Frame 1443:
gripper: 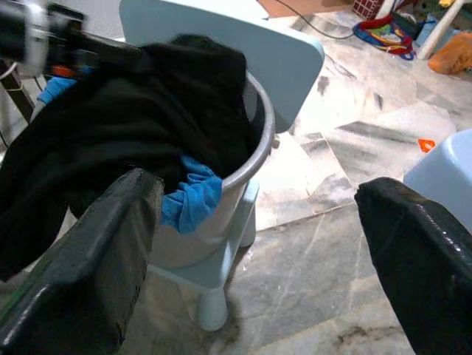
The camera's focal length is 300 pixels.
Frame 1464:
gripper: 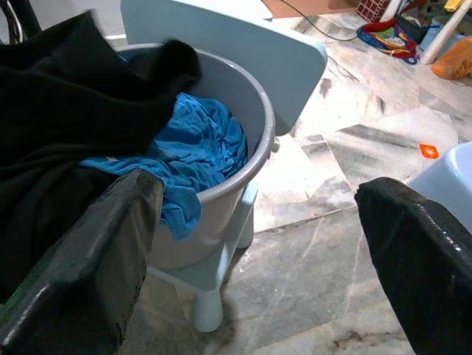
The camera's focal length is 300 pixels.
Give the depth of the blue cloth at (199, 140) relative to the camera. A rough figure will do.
437 mm
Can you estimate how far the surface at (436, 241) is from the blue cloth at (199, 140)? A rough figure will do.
390 mm
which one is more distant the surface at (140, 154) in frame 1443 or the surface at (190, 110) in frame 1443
the surface at (190, 110) in frame 1443
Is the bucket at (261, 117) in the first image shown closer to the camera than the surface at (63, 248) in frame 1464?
no
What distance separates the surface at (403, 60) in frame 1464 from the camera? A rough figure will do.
1517 mm
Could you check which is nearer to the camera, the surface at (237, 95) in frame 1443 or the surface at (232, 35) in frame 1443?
the surface at (237, 95) in frame 1443
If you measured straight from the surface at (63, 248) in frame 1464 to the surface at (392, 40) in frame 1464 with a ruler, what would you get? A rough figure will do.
1899 mm
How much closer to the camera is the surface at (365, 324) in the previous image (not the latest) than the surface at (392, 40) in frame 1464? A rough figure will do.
770 mm
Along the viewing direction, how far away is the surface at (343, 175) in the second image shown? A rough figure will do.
1084 mm
